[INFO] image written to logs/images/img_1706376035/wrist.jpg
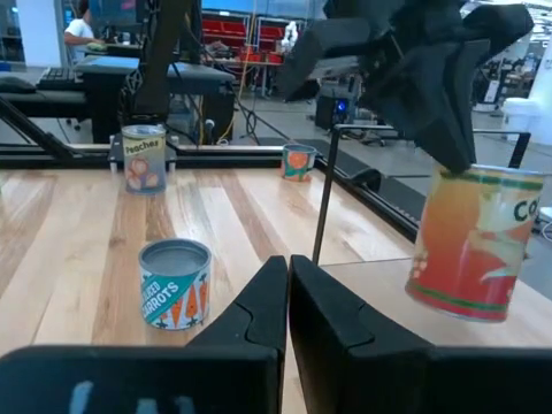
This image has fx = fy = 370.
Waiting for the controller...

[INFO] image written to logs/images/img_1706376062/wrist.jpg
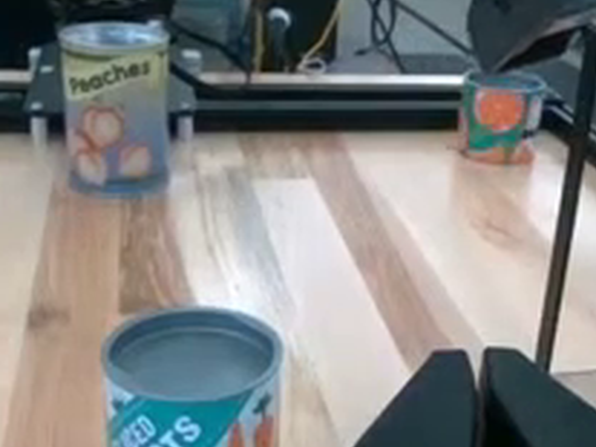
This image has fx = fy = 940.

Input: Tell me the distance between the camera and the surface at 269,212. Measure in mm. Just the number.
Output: 585
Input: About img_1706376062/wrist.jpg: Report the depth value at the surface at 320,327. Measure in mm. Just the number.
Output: 458
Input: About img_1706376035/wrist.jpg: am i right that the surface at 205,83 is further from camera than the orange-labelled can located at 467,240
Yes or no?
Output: Yes
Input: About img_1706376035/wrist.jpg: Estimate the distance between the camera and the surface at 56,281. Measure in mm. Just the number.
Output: 357
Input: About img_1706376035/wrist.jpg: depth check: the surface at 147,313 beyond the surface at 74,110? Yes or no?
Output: No
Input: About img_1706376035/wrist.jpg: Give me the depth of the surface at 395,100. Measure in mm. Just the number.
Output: 251
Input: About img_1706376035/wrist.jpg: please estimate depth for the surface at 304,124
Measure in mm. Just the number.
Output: 4694
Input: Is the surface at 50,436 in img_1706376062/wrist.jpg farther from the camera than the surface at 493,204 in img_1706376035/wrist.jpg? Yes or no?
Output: Yes
